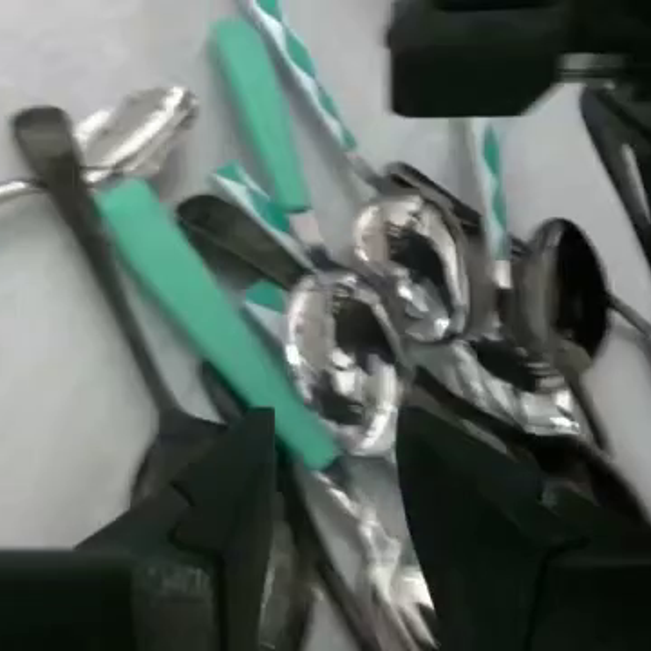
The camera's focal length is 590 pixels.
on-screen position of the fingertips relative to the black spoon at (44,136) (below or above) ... Below
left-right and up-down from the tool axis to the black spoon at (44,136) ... Left by 9cm, up by 5cm
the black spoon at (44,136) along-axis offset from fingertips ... 12cm
